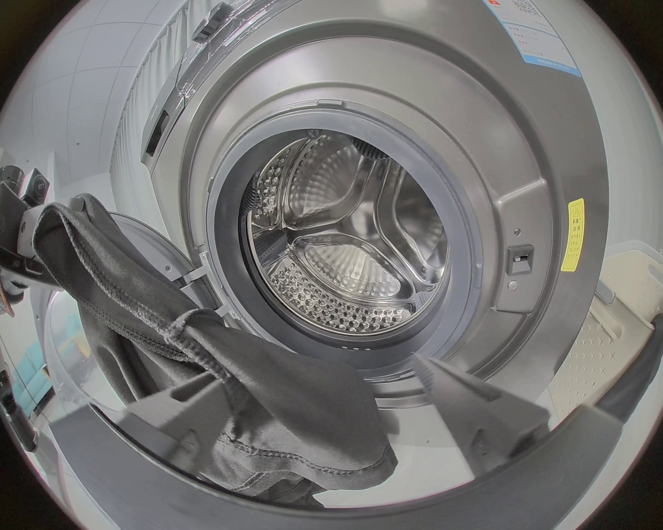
**Question:** Give me the range from the camera to the surface at (375, 240). [m] Roughly is fine.
**Answer:** 0.44 m.

**Question:** Report the depth value at the surface at (447, 148). [m] Roughly is fine.
**Answer:** 0.09 m.

**Question:** how far away is the surface at (236, 186) from the surface at (492, 310)
[m] Roughly is fine.
**Answer:** 0.30 m.

